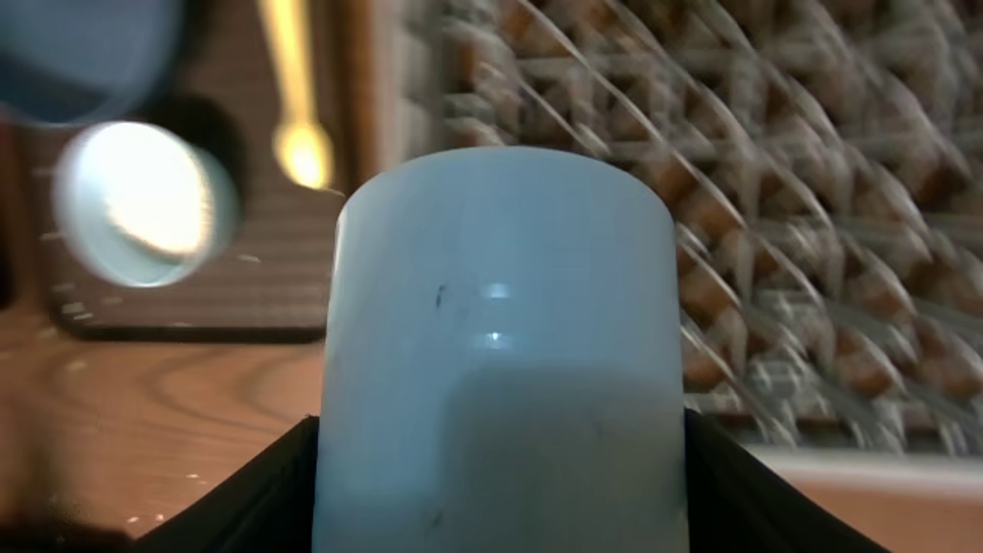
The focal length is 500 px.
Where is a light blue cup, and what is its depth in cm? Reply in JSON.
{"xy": [503, 406], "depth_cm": 6.9}
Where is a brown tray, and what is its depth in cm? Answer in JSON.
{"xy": [254, 297], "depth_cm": 40.9}
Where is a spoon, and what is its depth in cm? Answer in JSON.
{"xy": [301, 140], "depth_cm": 37.4}
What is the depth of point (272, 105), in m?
0.38
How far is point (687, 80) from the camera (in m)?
0.32
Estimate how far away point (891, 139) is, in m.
0.30
